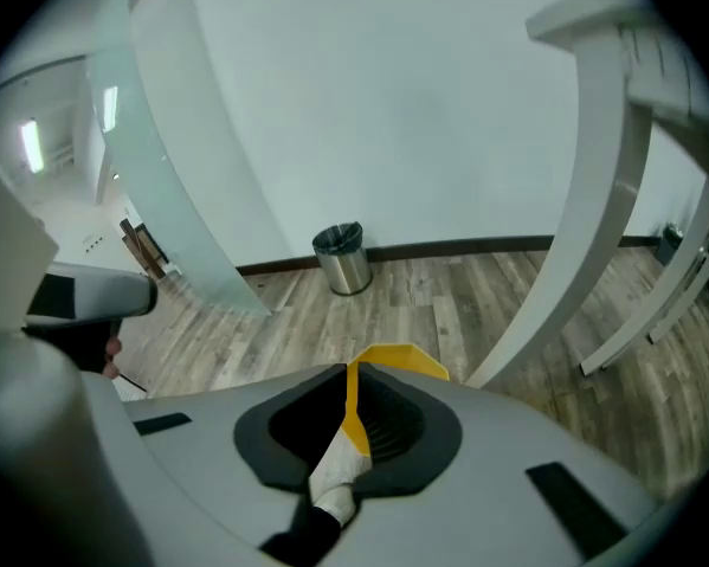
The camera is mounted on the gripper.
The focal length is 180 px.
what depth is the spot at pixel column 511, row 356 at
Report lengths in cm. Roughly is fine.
Looks like 23cm.
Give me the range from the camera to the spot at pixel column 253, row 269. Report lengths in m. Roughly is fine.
The depth is 1.25m.
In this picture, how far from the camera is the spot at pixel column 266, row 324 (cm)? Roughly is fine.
89cm or so.
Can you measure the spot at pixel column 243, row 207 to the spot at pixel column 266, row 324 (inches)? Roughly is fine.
Estimated: 28in.
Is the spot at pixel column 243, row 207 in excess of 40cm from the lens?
yes
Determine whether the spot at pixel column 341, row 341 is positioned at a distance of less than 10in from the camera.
no
